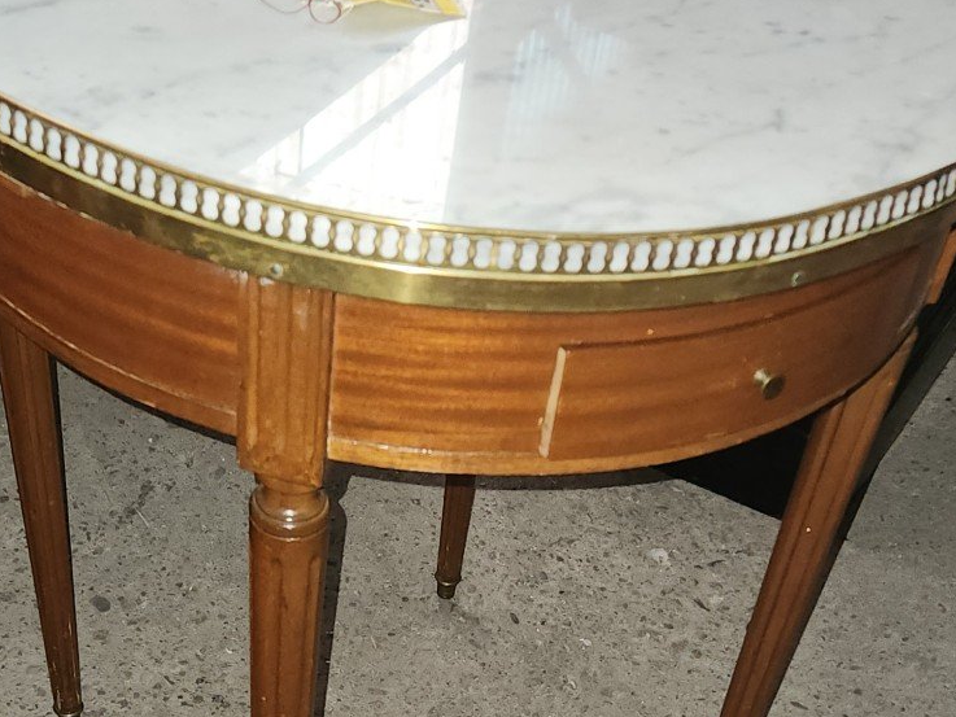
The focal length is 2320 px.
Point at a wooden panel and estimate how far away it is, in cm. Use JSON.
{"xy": [605, 375], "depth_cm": 111.0}
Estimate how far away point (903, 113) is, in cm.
115.4
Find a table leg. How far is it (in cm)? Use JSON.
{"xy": [283, 622], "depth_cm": 119.4}
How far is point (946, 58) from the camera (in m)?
1.20
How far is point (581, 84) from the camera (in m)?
1.14
